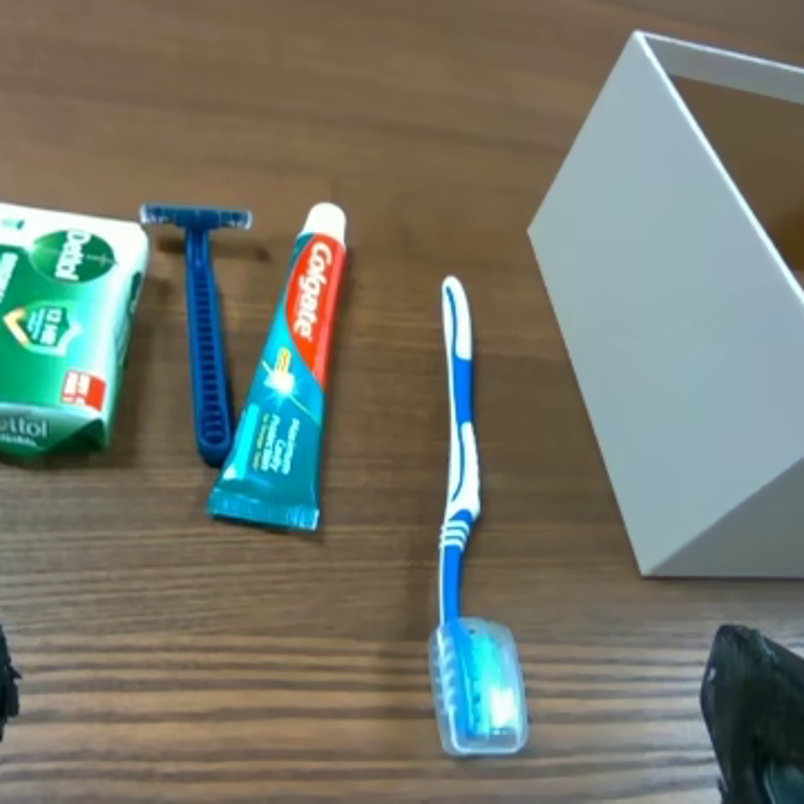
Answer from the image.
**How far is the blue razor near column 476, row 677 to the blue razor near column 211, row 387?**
Approximately 12.6 cm

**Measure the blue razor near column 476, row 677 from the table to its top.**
Approximately 1.6 cm

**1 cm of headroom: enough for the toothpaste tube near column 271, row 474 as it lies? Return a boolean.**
False

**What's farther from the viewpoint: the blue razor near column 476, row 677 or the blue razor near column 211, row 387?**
The blue razor near column 211, row 387

